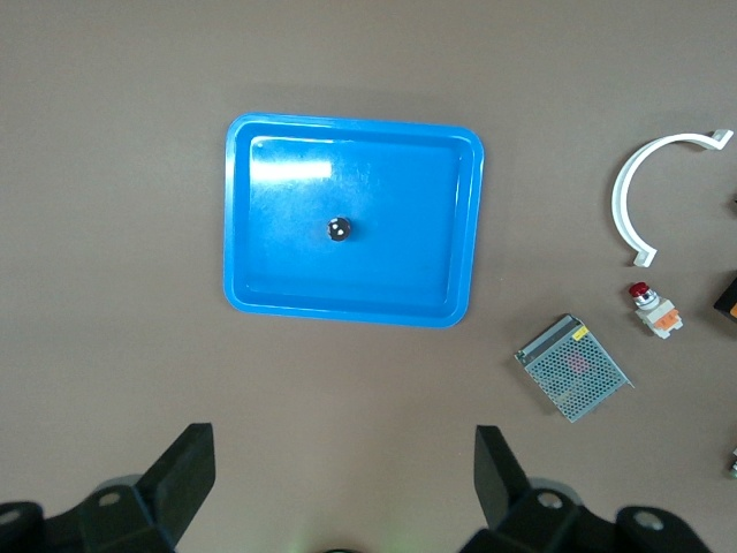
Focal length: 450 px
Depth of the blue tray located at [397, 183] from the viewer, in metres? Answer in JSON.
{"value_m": 0.607}
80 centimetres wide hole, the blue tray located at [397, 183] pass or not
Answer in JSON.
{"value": true}
